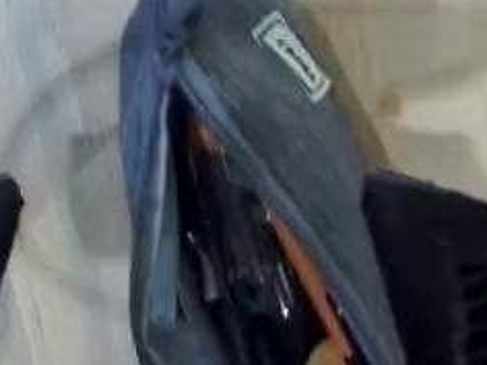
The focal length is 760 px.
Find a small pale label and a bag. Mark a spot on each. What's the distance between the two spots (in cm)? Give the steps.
Small pale label: pixel (275, 38), depth ≈ 30.0 cm
Bag: pixel (221, 62), depth ≈ 26.6 cm
Difference in the image plane ≈ 2.7 cm
Depth difference = 30.0 − 26.6 = 3.4 cm
Straight-line distance = √(difference in the image plane² + depth difference²) = √(2.7² + 3.4²) = 4.3 cm
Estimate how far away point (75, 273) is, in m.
0.378
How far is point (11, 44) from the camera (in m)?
0.358
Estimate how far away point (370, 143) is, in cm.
34.8
